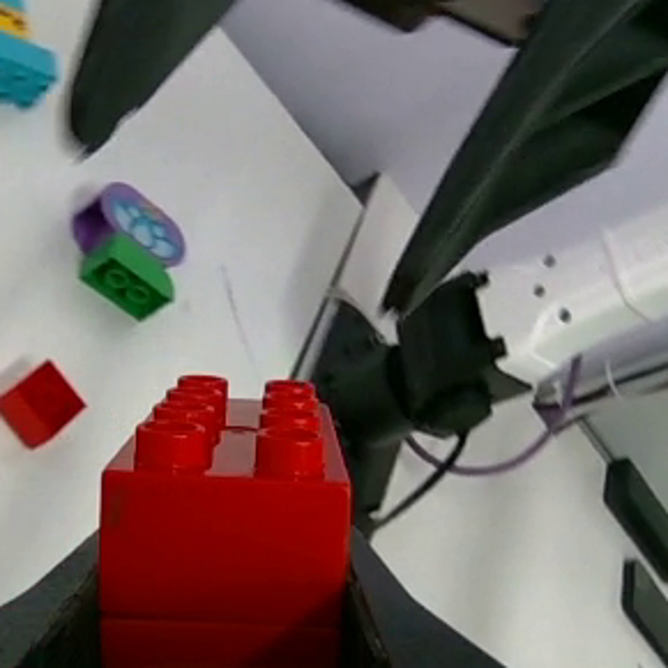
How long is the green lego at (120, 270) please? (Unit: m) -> I'd guess 0.050 m.
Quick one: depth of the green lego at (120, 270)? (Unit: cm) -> Somewhere near 51.5 cm.
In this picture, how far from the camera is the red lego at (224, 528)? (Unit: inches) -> Its depth is about 4.4 in.
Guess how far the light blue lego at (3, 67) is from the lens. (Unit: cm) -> 49.9 cm, roughly.
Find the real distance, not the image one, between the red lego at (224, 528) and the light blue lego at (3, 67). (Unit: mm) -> It comes to 465 mm.
